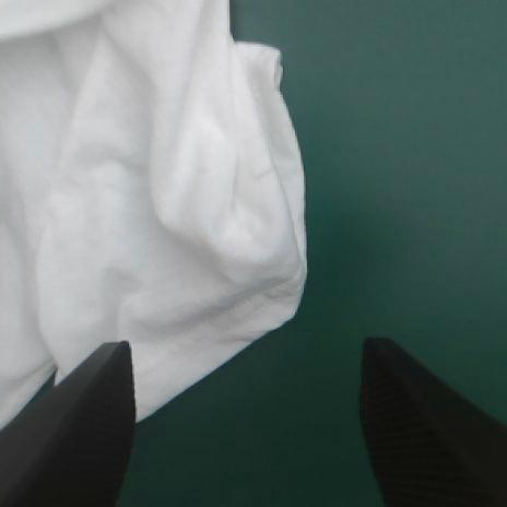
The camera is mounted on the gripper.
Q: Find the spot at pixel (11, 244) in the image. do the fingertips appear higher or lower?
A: lower
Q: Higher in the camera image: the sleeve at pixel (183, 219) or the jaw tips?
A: the sleeve at pixel (183, 219)
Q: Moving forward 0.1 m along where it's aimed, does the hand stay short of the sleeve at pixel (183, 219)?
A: no
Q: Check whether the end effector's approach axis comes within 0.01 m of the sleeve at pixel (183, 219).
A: no
